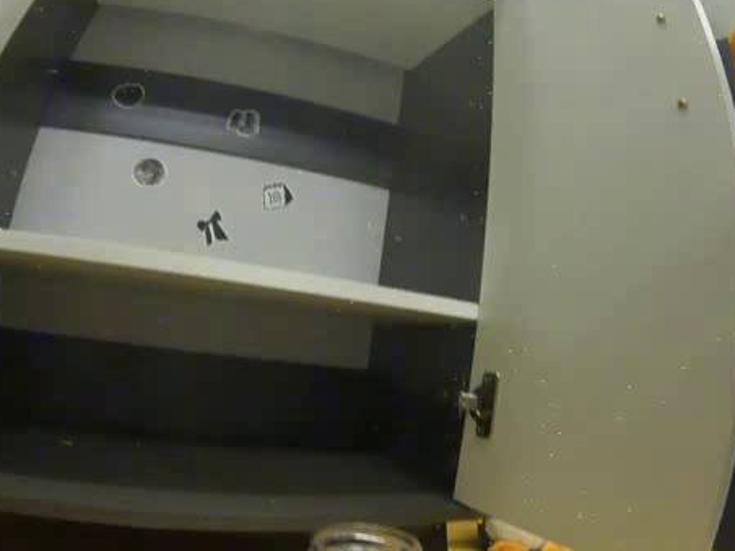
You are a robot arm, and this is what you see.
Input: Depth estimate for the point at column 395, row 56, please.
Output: Approximately 69.1 centimetres.
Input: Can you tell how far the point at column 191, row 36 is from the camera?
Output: Approximately 60.4 centimetres.
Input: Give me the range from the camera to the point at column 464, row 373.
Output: Approximately 46.1 centimetres.
